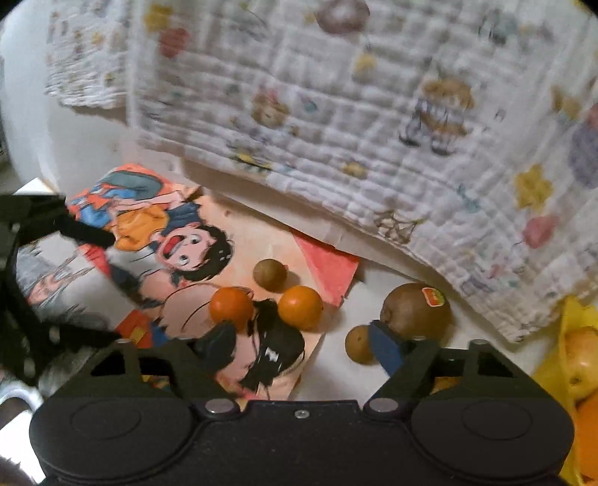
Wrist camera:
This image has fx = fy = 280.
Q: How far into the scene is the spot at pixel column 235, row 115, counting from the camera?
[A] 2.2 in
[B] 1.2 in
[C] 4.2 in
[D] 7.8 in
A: D
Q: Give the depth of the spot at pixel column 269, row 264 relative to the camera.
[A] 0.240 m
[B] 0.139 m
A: A
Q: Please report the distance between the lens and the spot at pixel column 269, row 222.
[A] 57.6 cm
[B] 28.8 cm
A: B
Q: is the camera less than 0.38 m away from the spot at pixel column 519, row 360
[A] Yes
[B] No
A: A
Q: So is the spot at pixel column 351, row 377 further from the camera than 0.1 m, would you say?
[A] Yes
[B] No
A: A
